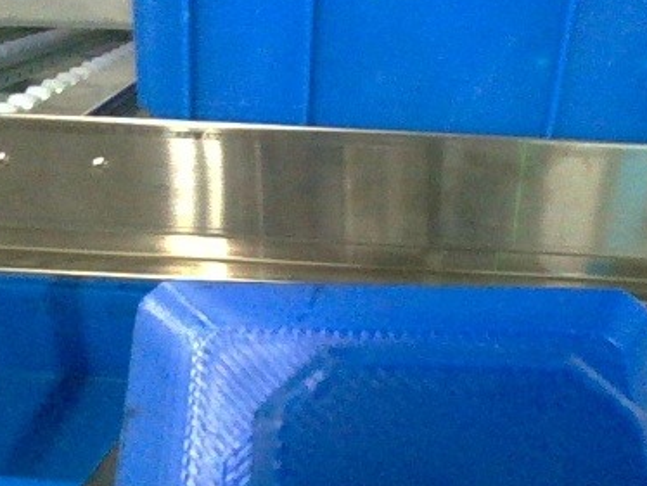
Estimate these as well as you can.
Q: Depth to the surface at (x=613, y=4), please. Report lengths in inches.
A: about 14.5 inches
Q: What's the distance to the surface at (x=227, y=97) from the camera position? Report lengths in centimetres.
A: about 39.1 centimetres
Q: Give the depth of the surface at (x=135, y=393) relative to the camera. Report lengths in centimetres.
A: about 7.8 centimetres
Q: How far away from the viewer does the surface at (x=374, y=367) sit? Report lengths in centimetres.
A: about 7.5 centimetres
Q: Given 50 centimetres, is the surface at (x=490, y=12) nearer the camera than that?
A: yes
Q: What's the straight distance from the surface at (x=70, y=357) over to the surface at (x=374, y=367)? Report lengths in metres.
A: about 1.081 metres
